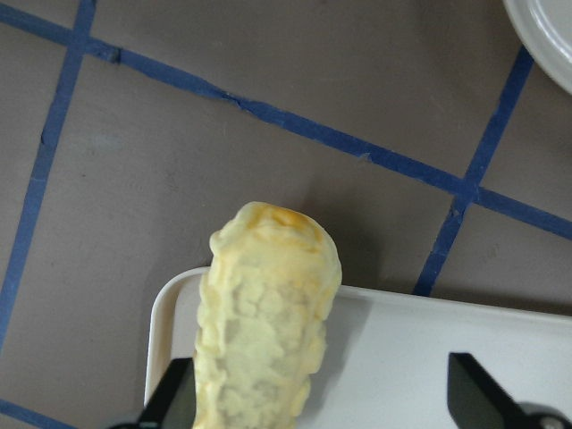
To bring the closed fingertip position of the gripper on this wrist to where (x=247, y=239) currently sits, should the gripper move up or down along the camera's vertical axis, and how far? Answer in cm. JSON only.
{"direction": "up", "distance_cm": 4.6}

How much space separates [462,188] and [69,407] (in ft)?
0.926

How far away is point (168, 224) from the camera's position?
0.814 ft

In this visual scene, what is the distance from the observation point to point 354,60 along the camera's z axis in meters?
0.228

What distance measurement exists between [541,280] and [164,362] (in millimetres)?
232

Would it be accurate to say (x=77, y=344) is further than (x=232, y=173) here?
Yes

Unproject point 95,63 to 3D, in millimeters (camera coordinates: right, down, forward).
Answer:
(-109, -86, 235)

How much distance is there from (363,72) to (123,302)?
19.7 cm

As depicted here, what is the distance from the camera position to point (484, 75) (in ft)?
0.743

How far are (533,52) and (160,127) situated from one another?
20.0cm

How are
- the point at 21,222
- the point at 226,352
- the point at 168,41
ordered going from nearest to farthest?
the point at 226,352, the point at 168,41, the point at 21,222

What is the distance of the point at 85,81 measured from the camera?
0.237m

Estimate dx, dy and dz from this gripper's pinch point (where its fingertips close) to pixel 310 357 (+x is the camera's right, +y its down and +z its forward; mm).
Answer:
(-1, 13, 45)

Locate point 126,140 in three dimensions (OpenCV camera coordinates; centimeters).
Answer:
(-9.4, -4.3, 24.1)

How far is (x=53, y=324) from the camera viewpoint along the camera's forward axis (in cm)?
26.2

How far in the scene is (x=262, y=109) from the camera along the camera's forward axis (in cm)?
23.5

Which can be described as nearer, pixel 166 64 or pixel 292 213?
pixel 292 213

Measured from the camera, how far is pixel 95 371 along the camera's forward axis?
10.45 inches

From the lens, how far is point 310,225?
206 millimetres

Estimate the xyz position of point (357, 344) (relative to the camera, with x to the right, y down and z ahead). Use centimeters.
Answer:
(4.2, 7.8, 25.0)

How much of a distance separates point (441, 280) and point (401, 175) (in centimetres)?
6.7

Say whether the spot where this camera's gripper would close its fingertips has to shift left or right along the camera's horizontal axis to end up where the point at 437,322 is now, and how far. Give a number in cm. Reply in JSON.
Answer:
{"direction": "right", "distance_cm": 7.7}

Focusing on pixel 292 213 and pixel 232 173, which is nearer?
pixel 292 213

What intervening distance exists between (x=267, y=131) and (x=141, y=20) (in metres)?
0.093

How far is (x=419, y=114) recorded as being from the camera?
0.759 feet

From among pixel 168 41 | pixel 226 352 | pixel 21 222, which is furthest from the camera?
pixel 21 222

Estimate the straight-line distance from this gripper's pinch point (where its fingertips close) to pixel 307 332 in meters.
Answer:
0.040
